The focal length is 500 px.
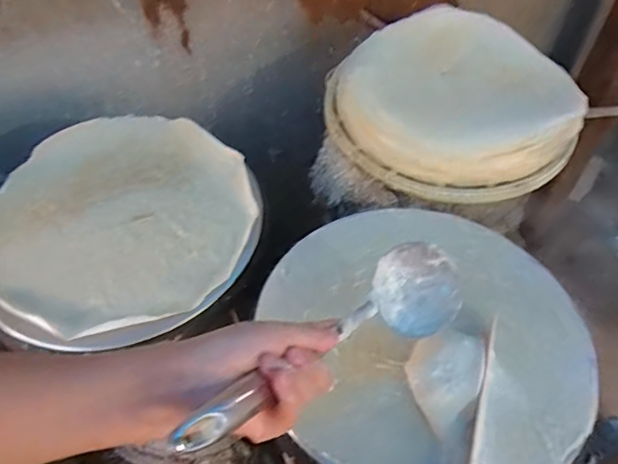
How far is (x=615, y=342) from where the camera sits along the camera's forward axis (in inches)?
59.02

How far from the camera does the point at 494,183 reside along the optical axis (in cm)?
74.0

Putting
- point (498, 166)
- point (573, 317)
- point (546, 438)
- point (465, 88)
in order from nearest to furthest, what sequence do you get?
point (546, 438), point (573, 317), point (498, 166), point (465, 88)

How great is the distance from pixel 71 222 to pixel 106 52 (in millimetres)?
453

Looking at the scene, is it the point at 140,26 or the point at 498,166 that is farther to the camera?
the point at 140,26

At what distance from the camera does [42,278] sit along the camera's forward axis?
62.5cm

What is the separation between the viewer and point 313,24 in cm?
104.6

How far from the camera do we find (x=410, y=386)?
1.710ft

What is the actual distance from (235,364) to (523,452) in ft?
1.08

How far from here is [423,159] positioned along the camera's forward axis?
2.424 ft

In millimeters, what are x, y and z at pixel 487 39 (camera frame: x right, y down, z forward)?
(305, -329, 861)

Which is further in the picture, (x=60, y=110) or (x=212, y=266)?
(x=60, y=110)

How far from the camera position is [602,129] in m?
1.48

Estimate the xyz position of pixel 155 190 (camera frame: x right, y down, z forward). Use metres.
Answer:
(-0.217, -0.059, 0.708)

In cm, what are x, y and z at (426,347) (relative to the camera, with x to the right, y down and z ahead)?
(12.7, 12.5, 54.3)

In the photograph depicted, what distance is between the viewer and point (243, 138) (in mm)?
1191

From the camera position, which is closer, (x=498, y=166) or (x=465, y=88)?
(x=498, y=166)

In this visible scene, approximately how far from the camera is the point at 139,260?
637 mm

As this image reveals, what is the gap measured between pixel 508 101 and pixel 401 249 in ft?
1.40

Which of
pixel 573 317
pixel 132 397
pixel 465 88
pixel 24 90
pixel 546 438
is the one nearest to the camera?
pixel 132 397

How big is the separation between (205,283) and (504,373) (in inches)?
14.05

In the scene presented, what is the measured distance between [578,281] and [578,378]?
3.942 feet

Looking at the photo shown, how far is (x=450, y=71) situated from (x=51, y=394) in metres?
0.76
